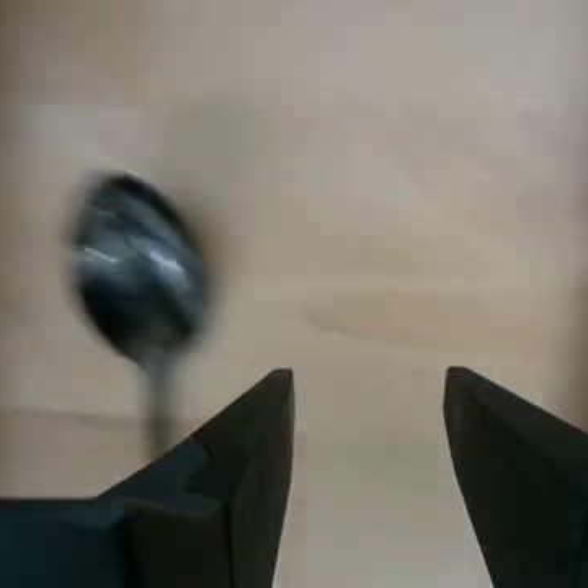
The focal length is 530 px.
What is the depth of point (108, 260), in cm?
14.6
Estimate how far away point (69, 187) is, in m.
0.17
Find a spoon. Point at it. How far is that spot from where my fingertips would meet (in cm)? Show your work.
Where the fingertips would meet: pixel (360, 391), depth ≈ 11.0 cm
Spoon: pixel (139, 286), depth ≈ 14.7 cm
Forward = object depth - fingertip depth = 14.7 - 11.0 = 3.7 cm
Right of the fingertips ≈ -5.8 cm
Down from the fingertips ≈ -2.3 cm
Total distance = √(forward² + right² + down²) = √(3.7² + (-5.8)² + (-2.3)²) = 7.3 cm
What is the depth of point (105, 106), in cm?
16.5
